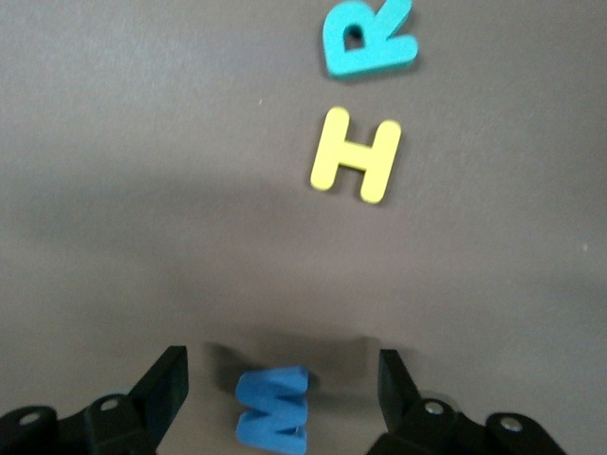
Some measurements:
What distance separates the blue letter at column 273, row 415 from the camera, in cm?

15.3 cm

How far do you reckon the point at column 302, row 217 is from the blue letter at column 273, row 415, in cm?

8.4 cm

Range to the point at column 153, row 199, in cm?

15.4 cm

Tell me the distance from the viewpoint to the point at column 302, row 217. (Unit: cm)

15.2 cm

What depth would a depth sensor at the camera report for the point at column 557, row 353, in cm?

15.3 cm

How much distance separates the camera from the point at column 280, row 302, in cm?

15.7 cm

